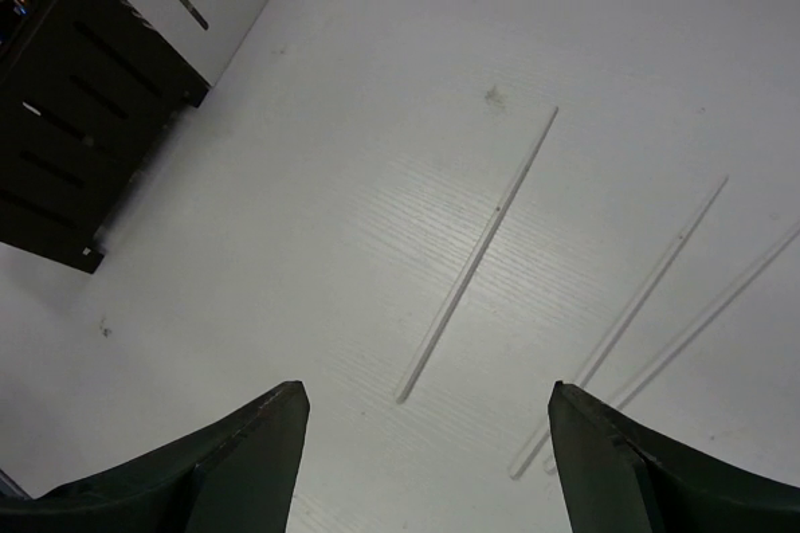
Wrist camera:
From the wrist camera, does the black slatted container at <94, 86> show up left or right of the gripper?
left
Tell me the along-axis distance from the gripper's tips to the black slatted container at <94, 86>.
28.6 cm
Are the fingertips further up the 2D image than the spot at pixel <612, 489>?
yes
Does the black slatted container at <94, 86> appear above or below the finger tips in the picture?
above
